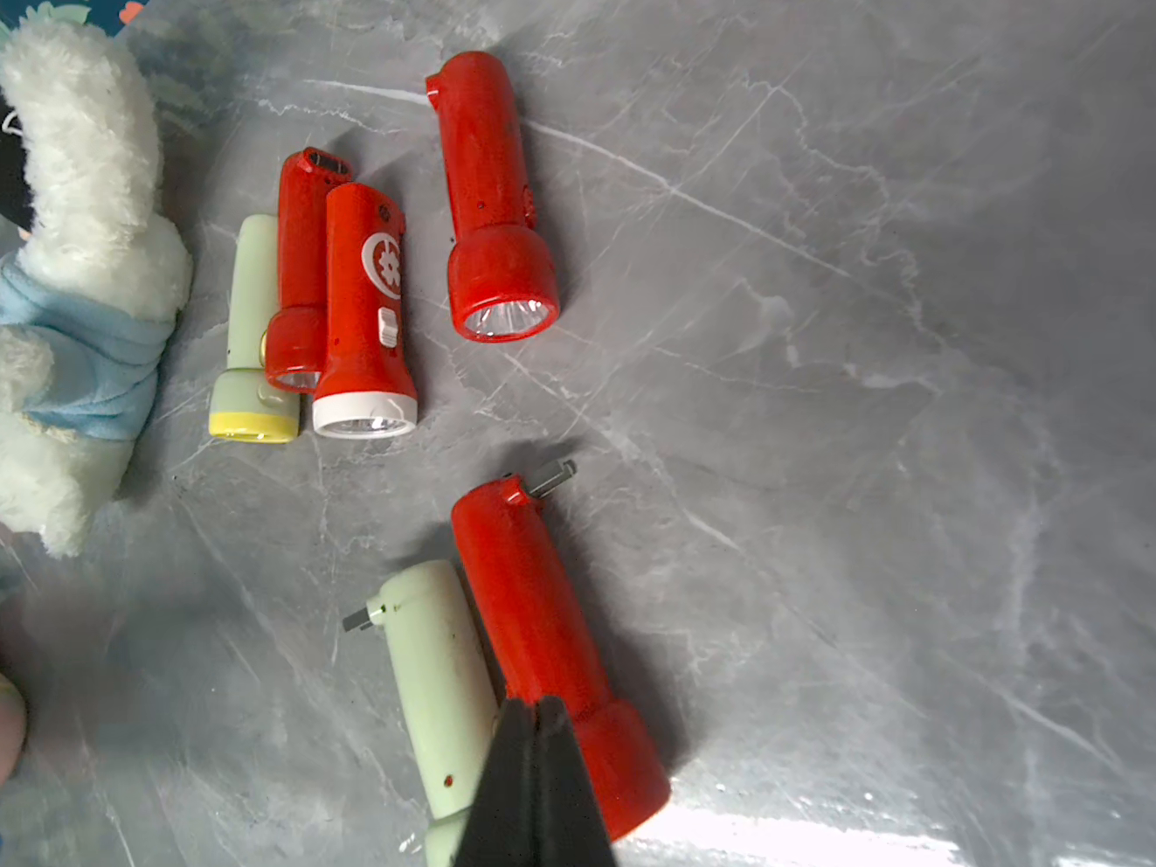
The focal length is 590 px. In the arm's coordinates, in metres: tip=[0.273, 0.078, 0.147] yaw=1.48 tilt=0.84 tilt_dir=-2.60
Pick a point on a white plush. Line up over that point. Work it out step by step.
White plush: at (103, 250)
Spot straight below the gripper: (733, 614)
Error right in the picture ~ -0.335 m
Error up in the picture ~ 0.173 m
Picture right, in the arm's axes = (cos(yaw), sin(yaw)) = (cos(1.48), sin(1.48)) = (0.091, 0.996)
Picture up, in the arm's axes = (-sin(yaw), cos(yaw)) = (-0.996, 0.091)
Move = error right * picture right + error up * picture up = -0.335 * (0.091, 0.996) + 0.173 * (-0.996, 0.091) = (-0.203, -0.318) m
New position = tip + move = (0.273, 0.078) + (-0.203, -0.318) = (0.070, -0.240) m
Length of the move = sqrt((-0.203)**2 + (-0.318)**2) = 0.377 m
Lined up to begin with (within 0.02 m)? 0.377 >= 0.02, so no
